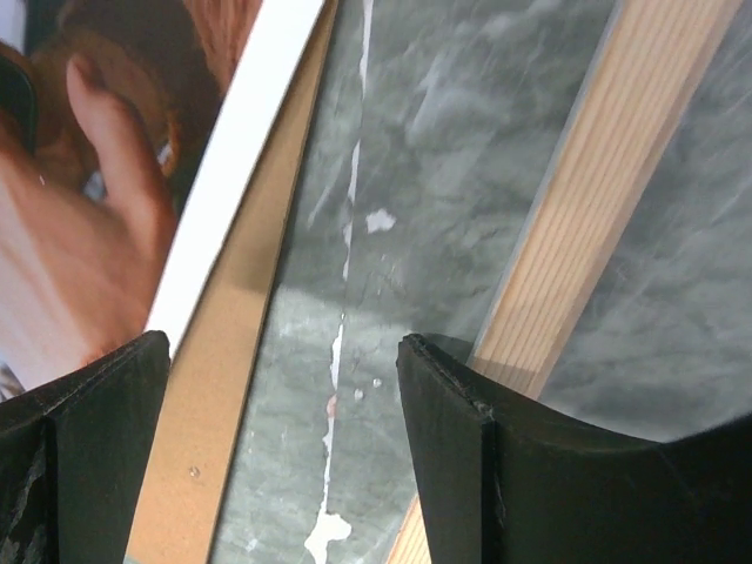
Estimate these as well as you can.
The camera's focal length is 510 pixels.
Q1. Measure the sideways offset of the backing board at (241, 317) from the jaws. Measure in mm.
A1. left 16 millimeters

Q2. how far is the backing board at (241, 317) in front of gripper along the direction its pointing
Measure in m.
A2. roughly 0.022 meters

